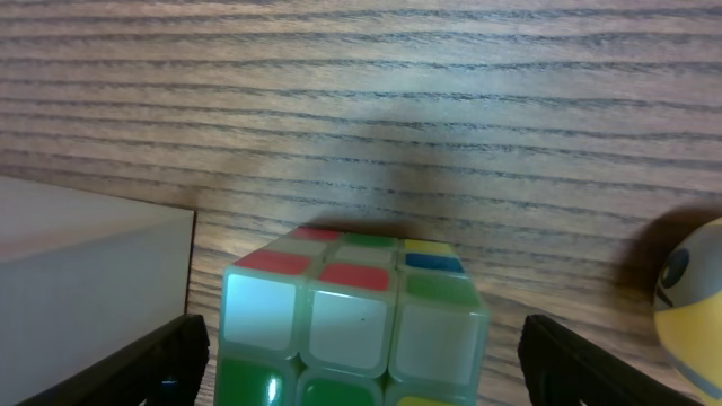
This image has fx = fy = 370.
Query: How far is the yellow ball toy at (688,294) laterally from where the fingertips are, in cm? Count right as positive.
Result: +8.1
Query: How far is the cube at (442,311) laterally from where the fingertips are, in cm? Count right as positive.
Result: +1.7
